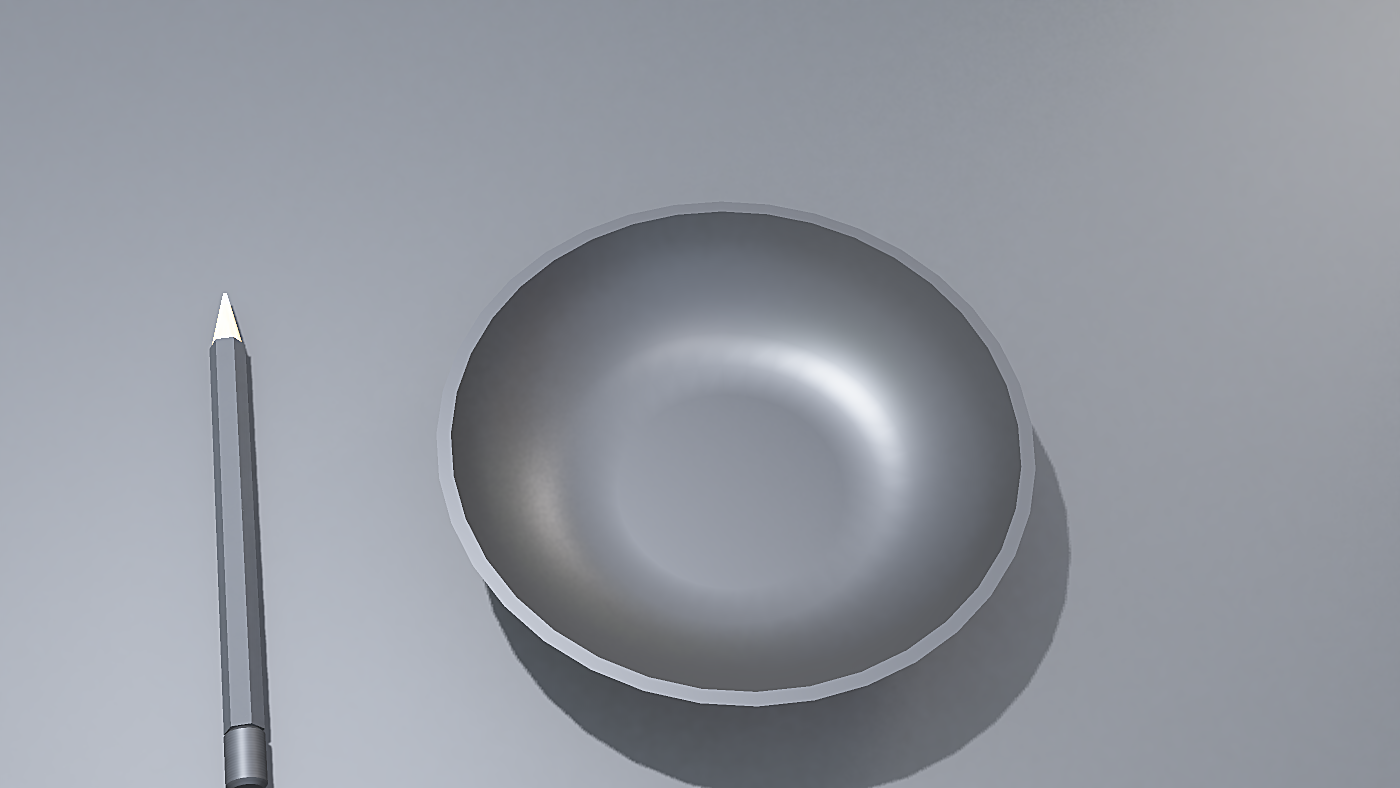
Query: Tell me if pixel (806, 238) is nearer to the camera than 20 centimeters. Answer in JSON.
Result: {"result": false}
Query: Compare the depth of pixel (103, 540) and pixel (1066, 58); which is closer to the camera? Answer in JSON.
Result: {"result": "pixel (103, 540)"}
Query: At what distance from the camera does the pencil at (236, 560) appear in centimetres? Round it. Answer in JSON.
Result: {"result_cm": 36}
Query: What's the camera depth reading for the bowl at (735, 453) in centimetres? Round it. Answer in JSON.
Result: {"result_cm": 39}
Query: i need the depth for pixel (355, 517)
(Unit: centimetres) Round it. Answer in JSON.
Result: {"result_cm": 38}
Query: In three-dimensional space, how far apart are the bowl at (735, 453) and the pencil at (236, 560) in centimetres? Round it. Answer in JSON.
Result: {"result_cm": 11}
